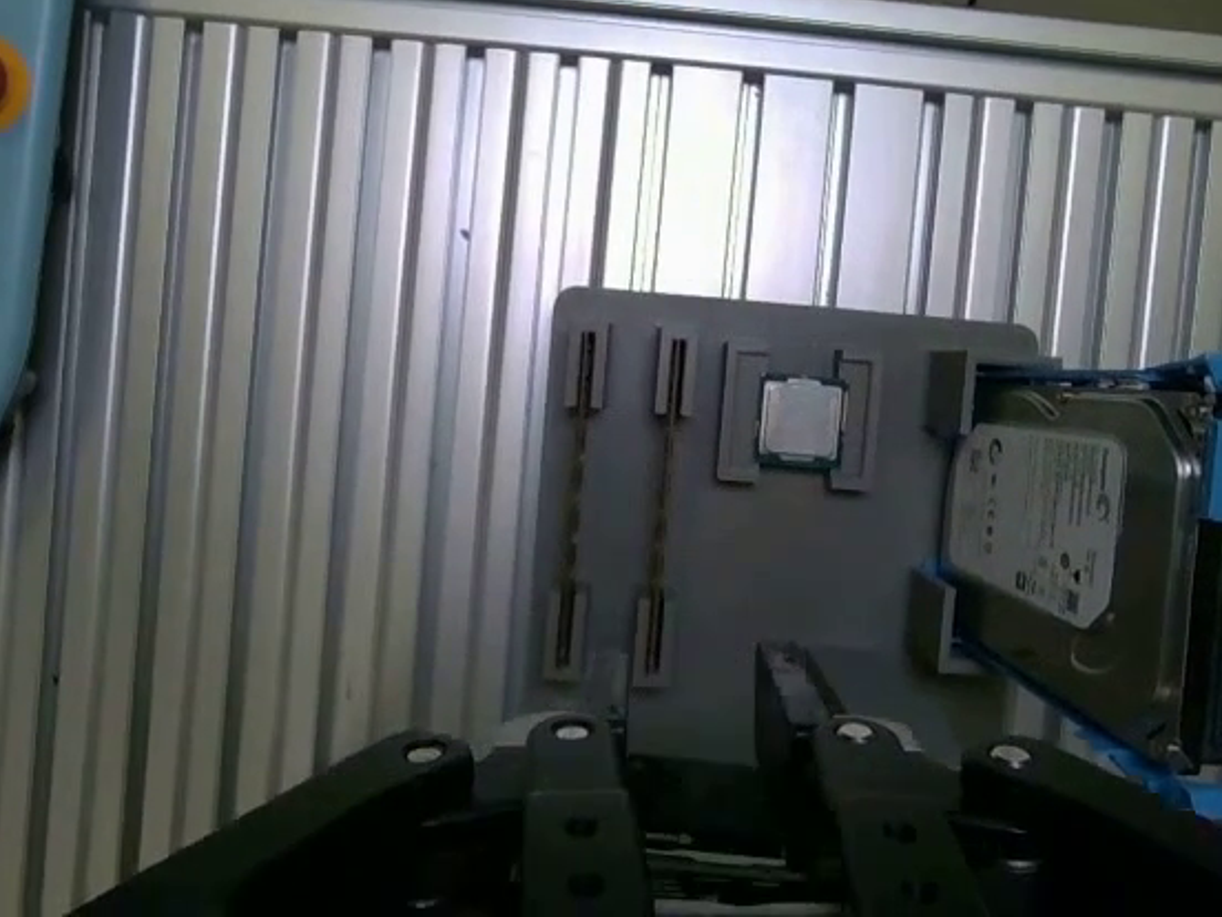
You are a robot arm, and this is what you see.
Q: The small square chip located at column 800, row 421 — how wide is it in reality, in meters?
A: Approx. 0.034 m
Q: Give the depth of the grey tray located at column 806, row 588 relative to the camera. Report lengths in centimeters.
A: Approx. 36.8 cm
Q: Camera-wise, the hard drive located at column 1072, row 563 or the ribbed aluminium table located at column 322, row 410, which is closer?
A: The hard drive
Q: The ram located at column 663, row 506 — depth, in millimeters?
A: Approx. 364 mm
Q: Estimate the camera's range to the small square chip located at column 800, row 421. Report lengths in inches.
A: Approx. 14.0 in
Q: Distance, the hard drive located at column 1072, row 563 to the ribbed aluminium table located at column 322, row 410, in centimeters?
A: Approx. 29.0 cm
